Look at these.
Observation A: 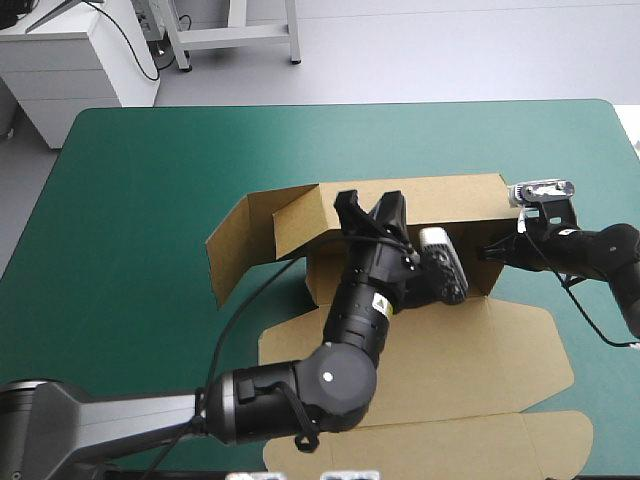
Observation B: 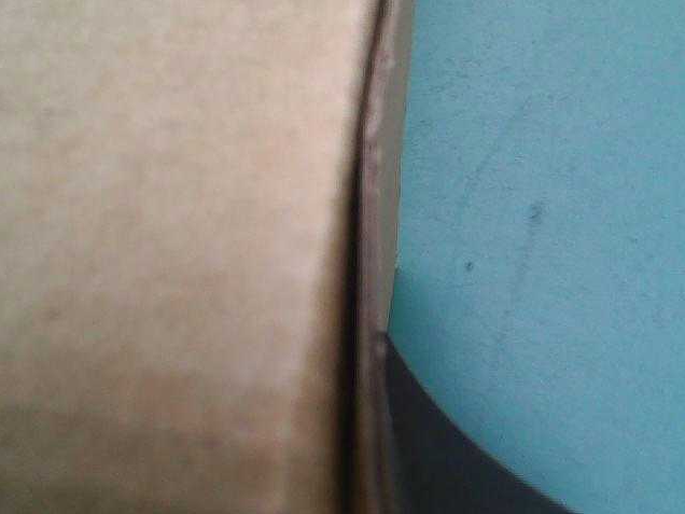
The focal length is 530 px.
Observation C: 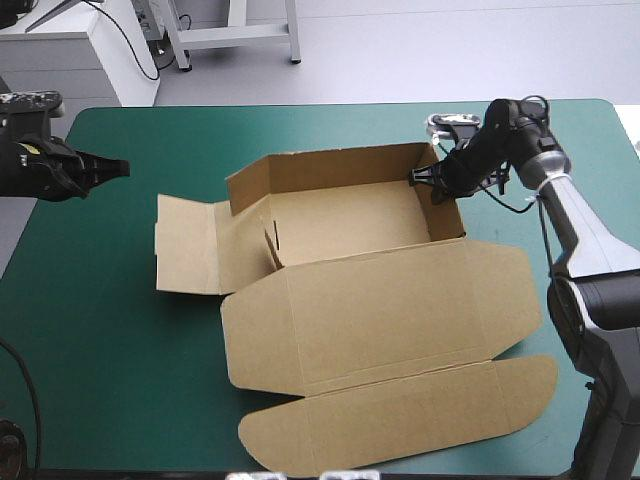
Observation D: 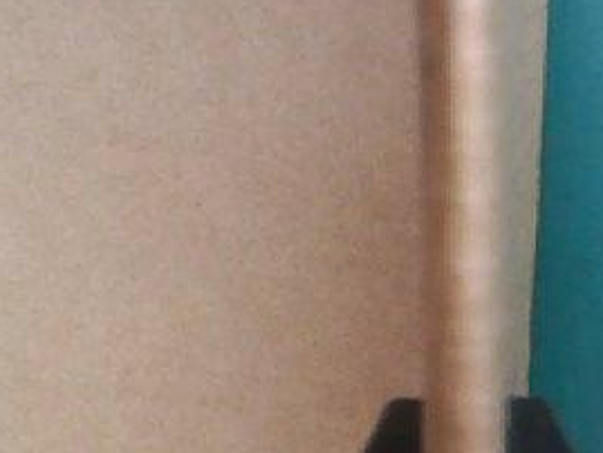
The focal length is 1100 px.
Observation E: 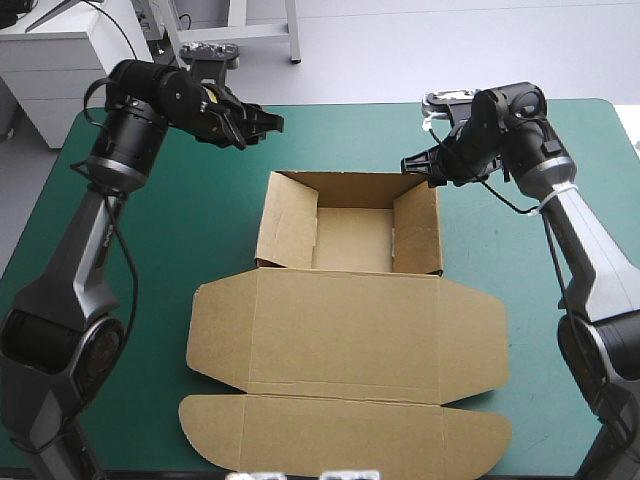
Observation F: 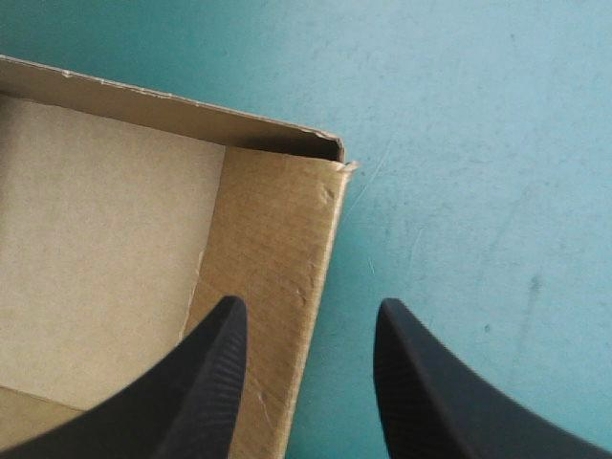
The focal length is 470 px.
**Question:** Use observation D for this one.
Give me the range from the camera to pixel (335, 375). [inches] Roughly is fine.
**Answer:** It's about 8 inches away.

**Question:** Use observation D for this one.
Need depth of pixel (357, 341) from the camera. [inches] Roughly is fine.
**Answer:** 8 inches.

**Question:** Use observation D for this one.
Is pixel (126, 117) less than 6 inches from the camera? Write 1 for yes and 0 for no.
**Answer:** 0

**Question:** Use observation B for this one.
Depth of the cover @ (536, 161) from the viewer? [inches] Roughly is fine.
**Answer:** About 9 inches from the camera.

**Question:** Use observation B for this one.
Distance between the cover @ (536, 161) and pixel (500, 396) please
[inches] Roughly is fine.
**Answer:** Approximately 4 inches.

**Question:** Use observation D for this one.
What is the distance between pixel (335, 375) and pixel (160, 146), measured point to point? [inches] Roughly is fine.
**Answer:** It comes to 2 inches.

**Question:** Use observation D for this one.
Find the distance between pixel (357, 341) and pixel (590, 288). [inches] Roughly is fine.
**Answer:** Looks like 2 inches.

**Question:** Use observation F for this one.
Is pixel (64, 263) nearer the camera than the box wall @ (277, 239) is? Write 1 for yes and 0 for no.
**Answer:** 0

